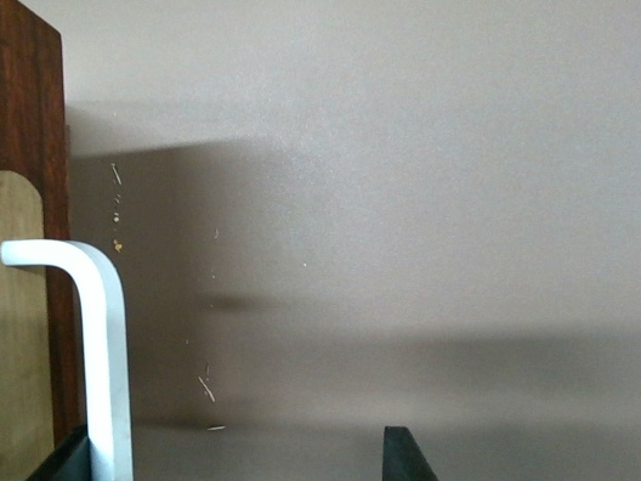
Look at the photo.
### The white handle right of the gripper? (Y/N)
N

### To have my jaws aim straight at the white handle, which way in my camera view: up or down? Reply in plain English.
Pointing the TCP at the white handle means moving it in the image up.

